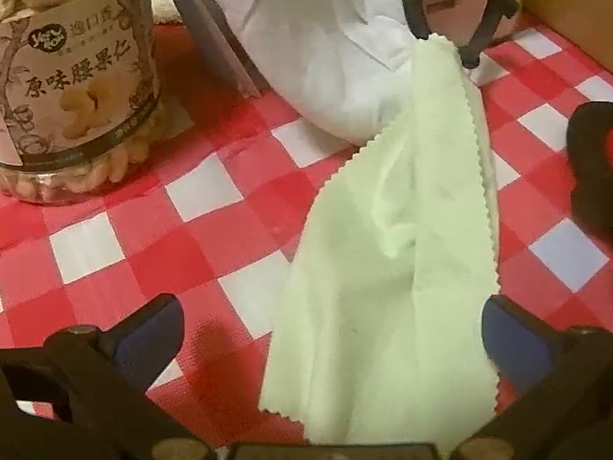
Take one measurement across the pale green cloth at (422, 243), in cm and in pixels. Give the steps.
Real size ≈ 7.0 cm
Opposite edges: (303, 232), (497, 251)
Apparent size = √((497 − 303)² + (251 − 232)²) = 195 px
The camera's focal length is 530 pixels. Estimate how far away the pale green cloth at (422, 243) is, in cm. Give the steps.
Depth = focal length × real size / apparent size = 530 × 7.0 / 195 = 19.0 cm
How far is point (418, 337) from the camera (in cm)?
16.6
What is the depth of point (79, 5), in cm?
16.0
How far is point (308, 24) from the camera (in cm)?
19.4
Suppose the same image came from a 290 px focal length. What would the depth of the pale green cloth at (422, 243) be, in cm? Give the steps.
Depth = focal length × real size / apparent size = 290 × 7.0 / 195 = 10.4 cm
